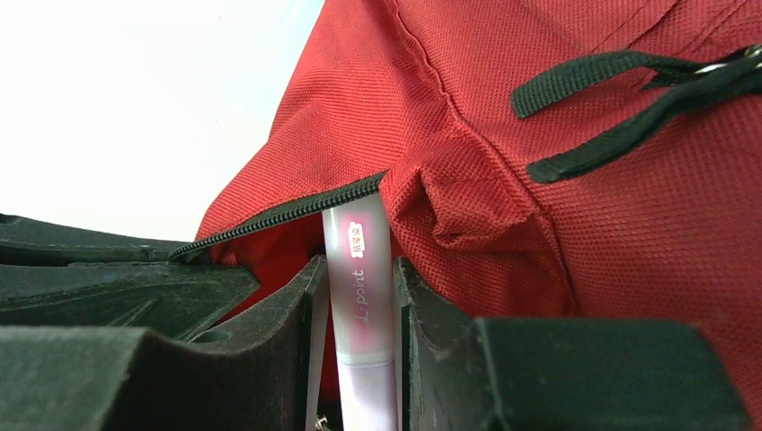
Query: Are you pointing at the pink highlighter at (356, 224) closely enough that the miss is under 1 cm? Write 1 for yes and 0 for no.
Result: 0
